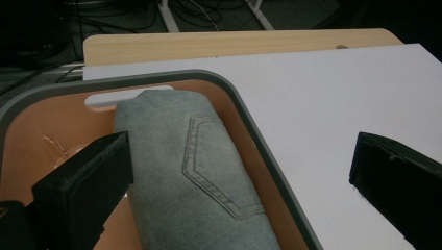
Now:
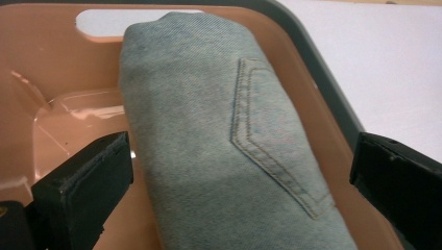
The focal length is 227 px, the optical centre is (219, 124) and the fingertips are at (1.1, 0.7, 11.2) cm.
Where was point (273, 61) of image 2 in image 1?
[221, 114]
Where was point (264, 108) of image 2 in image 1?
[207, 149]
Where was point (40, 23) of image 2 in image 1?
[63, 106]
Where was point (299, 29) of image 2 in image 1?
[234, 92]
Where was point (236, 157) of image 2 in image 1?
[185, 182]
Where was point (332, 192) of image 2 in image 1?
[262, 203]
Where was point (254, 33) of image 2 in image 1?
[207, 96]
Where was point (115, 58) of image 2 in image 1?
[110, 122]
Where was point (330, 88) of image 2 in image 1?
[254, 132]
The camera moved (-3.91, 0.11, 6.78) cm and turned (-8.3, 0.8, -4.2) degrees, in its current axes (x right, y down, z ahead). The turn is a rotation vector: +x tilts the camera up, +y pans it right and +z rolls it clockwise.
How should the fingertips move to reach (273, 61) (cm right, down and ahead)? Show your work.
Same point in image 1: (221, 114)
Lens distortion: small
With the camera's turn undone = (221, 114) rotated by (8.3, -0.8, 4.2) degrees = (220, 81)
Disparity in x = 220 - 273 = -53 px
Pixels from centre = 220 - 219 = 1 px
Depth = (focal length × move right - pixels from centre × move ahead) / disparity = (227 × (-3.91) - 1 × 6.78) / (-53) = (-887.57 - 6.78) / (-53) = -894.35 / (-53) = 16.9 cm
Right of the camera = (x - centre x) × depth / focal length = (273 - 219) × 16.9 / 227 = 4.0 cm
Down from the camera = (y - centre y) × depth / focal length = (61 - 124) × 16.9 / 227 = -4.7 cm
From the fingertips = (right, down, depth) - fingertips = (4.0, -4.7, 16.9) - (1.1, 0.7, 11.2) = (2.9, -5.4, 5.7) cm
Between the fingers? no
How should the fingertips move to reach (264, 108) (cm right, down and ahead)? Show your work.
Same point in image 1: (207, 149)
Lens distortion: small
With the camera's turn undone = (207, 149) rotated by (8.3, -0.8, 4.2) degrees = (203, 115)
Disparity in x = 203 - 264 = -61 px
Pixels from centre = 203 - 219 = -16 px
Depth = (focal length × move right - pixels from centre × move ahead) / disparity = (227 × (-3.91) - (-16) × 6.78) / (-61) = (-887.57 - (-108.48)) / (-61) = -779.09 / (-61) = 12.8 cm
Right of the camera = (x - centre x) × depth / focal length = (264 - 219) × 12.8 / 227 = 2.5 cm
Down from the camera = (y - centre y) × depth / focal length = (108 - 124) × 12.8 / 227 = -0.9 cm
From the fingertips = (right, down, depth) - fingertips = (2.5, -0.9, 12.8) - (1.1, 0.7, 11.2) = (1.4, -1.6, 1.6) cm
Between the fingers? no
